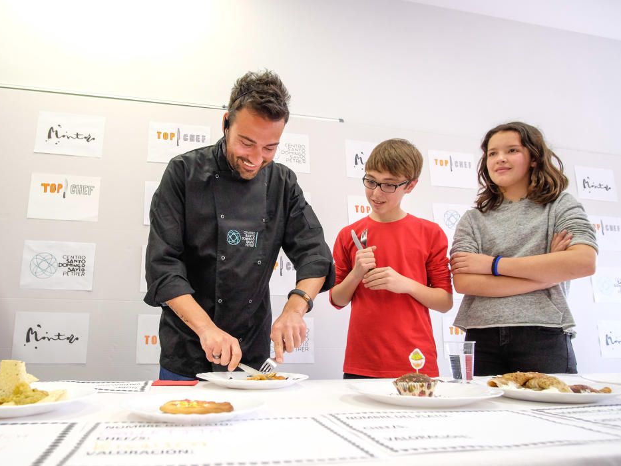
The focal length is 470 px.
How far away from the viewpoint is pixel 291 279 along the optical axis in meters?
2.45

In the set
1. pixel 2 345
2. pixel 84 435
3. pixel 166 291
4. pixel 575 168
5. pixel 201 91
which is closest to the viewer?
pixel 84 435

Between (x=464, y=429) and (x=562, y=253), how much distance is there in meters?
1.01

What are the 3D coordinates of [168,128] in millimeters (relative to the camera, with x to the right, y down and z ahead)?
(-733, -543, 2426)

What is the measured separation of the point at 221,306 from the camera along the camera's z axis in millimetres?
1461

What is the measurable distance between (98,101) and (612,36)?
11.8 ft

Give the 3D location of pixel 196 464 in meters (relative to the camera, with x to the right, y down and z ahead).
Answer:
(-0.11, 0.23, 0.47)

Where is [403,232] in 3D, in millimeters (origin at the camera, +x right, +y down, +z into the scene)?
(357, -4, 1797)

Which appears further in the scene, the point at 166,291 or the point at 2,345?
the point at 2,345

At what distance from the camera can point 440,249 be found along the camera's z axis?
1.79 m

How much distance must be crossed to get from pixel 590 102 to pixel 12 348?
3.82m

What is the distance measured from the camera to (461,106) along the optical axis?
10.0 ft

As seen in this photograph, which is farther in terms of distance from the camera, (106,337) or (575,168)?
(575,168)

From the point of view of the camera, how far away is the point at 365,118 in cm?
283

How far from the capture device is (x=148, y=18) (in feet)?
8.45

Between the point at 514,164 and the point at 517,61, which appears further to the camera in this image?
the point at 517,61

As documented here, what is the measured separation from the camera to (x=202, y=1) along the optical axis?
8.80 ft

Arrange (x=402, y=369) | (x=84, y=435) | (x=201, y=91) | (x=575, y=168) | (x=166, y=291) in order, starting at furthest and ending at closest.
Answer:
(x=575, y=168)
(x=201, y=91)
(x=402, y=369)
(x=166, y=291)
(x=84, y=435)

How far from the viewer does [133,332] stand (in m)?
2.18

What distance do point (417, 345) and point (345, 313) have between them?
0.92 meters

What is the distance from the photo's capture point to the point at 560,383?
966 millimetres

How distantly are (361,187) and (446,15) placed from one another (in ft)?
4.76

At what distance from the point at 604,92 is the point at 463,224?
8.22 ft
